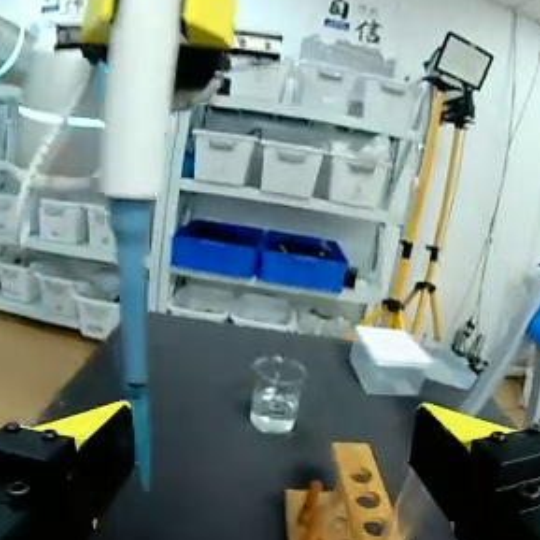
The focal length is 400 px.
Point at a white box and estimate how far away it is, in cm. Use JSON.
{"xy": [221, 152], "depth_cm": 172.0}
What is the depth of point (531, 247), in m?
2.459
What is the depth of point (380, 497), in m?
0.272
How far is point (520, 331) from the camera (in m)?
0.364
